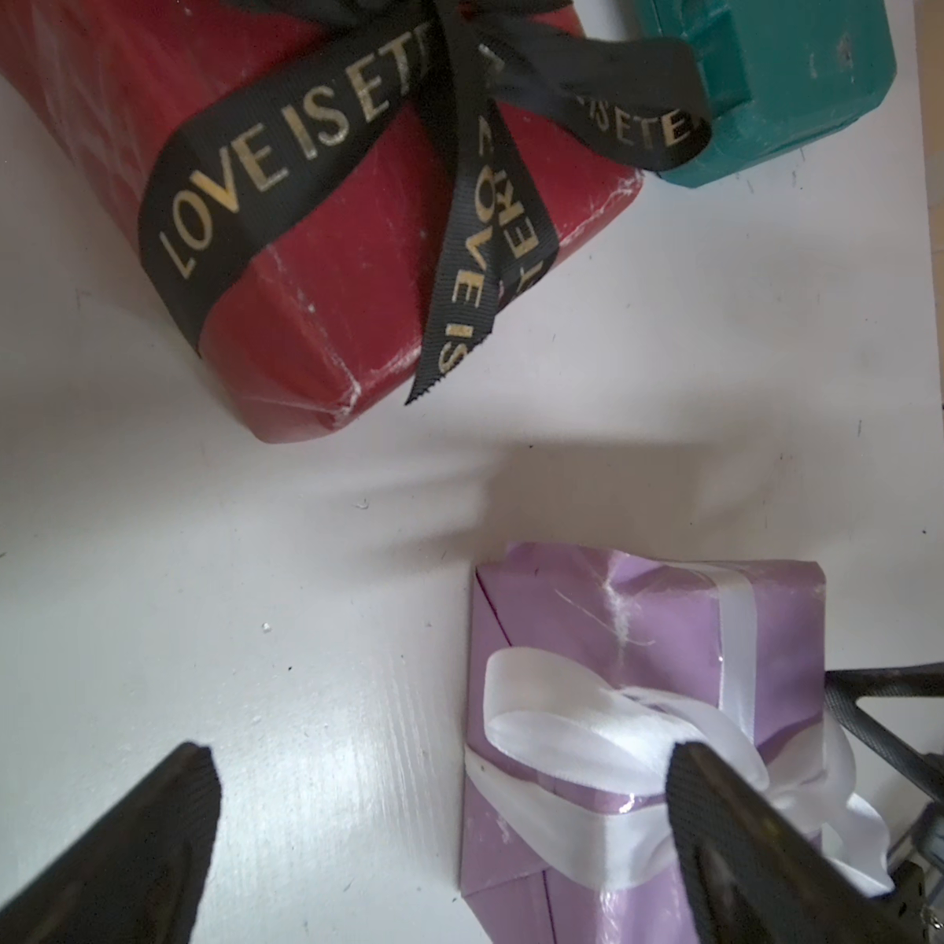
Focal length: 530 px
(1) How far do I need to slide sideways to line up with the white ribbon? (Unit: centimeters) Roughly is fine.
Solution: The lateral offset of the white ribbon from the gripper fingertips is 4 cm to the right.
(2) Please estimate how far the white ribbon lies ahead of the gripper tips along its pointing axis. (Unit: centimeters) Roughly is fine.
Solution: The approach-axis offset between the TCP and the white ribbon is 3 cm.
